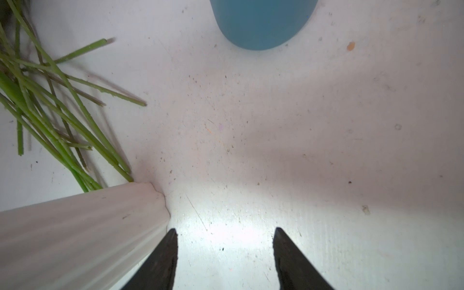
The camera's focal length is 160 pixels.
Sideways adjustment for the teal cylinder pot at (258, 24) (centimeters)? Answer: 2.7 cm right
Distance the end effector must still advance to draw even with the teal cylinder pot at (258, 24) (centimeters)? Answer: 10.0 cm
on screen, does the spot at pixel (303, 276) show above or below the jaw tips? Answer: below
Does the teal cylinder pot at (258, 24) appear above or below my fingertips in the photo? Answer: above
